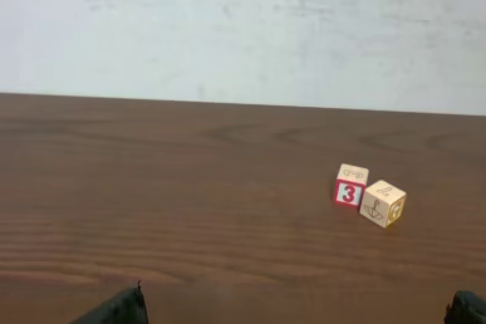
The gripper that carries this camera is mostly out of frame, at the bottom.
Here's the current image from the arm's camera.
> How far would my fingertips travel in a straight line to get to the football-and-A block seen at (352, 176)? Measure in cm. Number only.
31.5
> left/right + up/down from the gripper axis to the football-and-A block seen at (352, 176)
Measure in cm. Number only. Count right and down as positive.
[5.3, 11.4]
